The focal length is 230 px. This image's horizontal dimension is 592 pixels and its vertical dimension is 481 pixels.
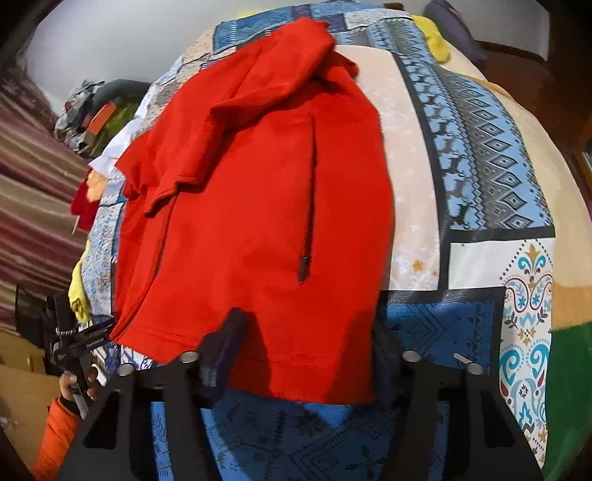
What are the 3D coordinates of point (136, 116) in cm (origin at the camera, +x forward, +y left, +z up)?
(62.3, 60.4, 47.6)

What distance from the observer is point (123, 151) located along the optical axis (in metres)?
0.548

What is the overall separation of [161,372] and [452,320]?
14.0 centimetres

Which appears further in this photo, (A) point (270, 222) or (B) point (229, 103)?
(B) point (229, 103)

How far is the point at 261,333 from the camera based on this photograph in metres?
0.107

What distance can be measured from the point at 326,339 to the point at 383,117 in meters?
0.169

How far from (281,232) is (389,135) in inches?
4.38

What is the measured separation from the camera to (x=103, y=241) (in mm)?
372

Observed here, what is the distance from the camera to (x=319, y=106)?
180mm

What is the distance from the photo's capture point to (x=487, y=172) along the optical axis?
0.108 metres

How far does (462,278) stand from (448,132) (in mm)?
103

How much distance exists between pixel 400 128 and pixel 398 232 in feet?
0.281

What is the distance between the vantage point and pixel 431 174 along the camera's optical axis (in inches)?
5.07

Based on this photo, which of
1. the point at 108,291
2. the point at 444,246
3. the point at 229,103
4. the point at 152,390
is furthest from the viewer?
the point at 108,291

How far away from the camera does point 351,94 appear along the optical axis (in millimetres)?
169

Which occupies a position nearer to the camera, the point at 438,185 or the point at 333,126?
the point at 438,185

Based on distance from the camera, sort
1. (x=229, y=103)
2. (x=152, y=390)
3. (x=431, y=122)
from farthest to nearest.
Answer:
(x=229, y=103)
(x=431, y=122)
(x=152, y=390)

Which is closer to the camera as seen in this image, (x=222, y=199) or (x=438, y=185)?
(x=438, y=185)

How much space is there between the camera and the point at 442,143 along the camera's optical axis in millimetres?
127

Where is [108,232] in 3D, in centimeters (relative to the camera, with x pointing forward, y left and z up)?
(38.1, 41.0, 2.2)

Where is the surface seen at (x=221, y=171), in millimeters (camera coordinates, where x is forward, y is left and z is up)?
(207, 72, 67)

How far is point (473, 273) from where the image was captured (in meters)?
0.102

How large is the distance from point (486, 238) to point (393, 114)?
11.9cm
